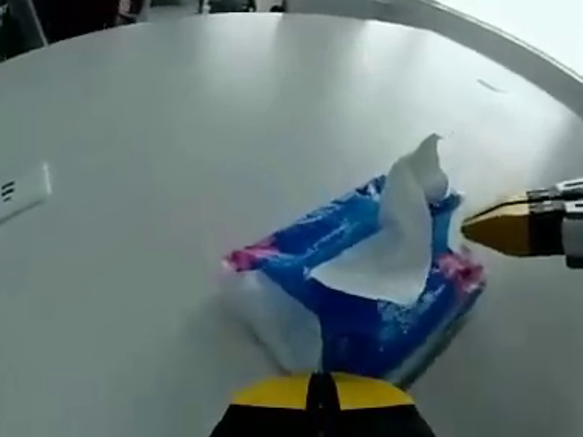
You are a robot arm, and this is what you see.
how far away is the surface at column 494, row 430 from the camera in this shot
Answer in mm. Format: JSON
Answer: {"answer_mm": 124}
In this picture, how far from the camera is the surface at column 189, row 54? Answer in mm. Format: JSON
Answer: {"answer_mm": 445}
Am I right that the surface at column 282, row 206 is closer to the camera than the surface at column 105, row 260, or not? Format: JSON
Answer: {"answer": false}
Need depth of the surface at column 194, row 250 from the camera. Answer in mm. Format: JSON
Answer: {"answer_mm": 198}
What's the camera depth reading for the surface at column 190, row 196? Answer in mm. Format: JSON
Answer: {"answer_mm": 230}
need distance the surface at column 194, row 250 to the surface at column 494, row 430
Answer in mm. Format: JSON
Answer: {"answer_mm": 205}
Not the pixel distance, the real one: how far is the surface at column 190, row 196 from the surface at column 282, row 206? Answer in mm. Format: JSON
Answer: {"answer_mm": 67}
